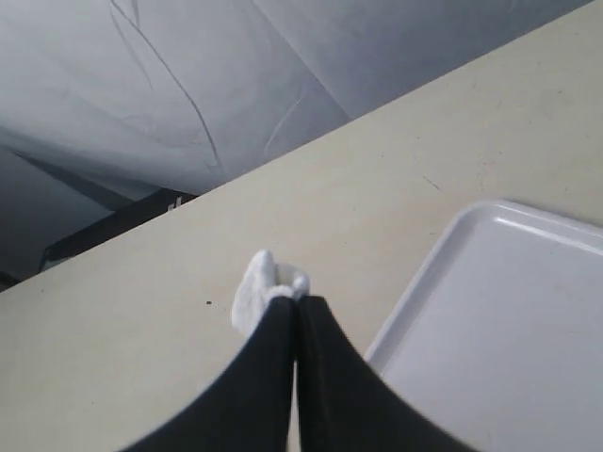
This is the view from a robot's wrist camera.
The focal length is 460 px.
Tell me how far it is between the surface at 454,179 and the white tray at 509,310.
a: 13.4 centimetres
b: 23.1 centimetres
a

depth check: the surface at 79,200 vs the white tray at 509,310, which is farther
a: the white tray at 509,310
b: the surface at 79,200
b

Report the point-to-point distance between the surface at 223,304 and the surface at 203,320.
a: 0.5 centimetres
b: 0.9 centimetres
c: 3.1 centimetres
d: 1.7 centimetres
c

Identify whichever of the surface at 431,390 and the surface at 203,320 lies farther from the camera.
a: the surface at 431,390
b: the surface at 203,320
b

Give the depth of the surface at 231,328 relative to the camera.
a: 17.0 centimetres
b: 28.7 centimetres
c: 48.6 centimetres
c

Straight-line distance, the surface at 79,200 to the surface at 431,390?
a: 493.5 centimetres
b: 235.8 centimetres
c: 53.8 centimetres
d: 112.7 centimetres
d

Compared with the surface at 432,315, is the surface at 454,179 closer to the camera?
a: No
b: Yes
a

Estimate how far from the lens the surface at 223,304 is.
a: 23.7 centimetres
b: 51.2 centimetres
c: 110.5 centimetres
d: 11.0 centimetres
b

